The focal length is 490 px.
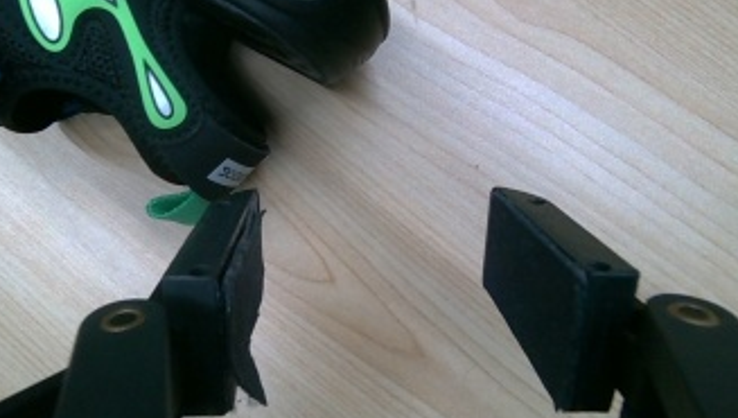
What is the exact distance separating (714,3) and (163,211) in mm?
215

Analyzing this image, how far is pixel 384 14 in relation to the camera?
0.133m

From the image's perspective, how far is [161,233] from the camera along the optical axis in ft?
0.585

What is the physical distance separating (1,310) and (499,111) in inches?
7.93

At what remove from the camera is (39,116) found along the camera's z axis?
0.151 meters

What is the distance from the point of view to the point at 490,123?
0.610 feet

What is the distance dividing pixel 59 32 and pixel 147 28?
23mm

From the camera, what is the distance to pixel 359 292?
0.179 metres

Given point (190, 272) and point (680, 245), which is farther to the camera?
point (680, 245)

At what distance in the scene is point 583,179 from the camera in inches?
7.27

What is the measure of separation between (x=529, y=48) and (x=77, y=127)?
177mm

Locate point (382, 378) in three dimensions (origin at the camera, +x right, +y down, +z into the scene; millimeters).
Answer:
(4, 60, 177)

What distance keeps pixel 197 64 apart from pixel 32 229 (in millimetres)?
109

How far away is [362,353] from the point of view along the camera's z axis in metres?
0.177

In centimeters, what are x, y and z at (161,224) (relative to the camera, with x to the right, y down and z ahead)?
(-7.8, 0.6, 17.9)

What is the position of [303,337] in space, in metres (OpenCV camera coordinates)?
(-0.024, 0.046, 0.177)

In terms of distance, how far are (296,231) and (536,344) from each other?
0.359 ft

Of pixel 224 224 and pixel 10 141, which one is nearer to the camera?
pixel 224 224

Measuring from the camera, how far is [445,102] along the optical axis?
18.6cm

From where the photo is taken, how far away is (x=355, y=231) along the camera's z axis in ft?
0.593

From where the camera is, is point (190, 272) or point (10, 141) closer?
point (190, 272)
